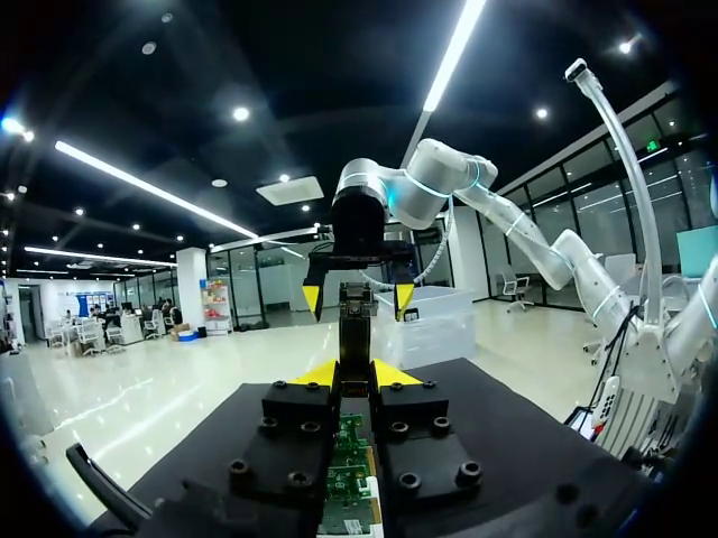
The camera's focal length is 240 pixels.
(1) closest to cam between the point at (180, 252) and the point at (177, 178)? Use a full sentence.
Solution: Comparing the point at (180, 252) with the point at (177, 178), the nearer to the camera is the point at (177, 178).
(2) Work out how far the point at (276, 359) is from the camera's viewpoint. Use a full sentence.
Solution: The point at (276, 359) appears at a camera distance of 3.13 m.
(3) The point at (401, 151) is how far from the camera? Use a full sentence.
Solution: Measured from the camera, the point at (401, 151) is 3.02 m away.
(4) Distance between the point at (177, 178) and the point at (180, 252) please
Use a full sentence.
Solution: In the real scene, the point at (177, 178) and the point at (180, 252) are separated by 3.49 m, point to point.
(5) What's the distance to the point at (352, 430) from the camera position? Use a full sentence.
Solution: The estimated depth of the point at (352, 430) from the camera is 0.20 m.
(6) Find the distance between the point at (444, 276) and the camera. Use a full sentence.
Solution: From the lens, the point at (444, 276) is about 5.56 m away.
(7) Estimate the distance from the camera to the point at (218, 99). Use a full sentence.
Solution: The image puts the point at (218, 99) at a depth of 1.41 m.
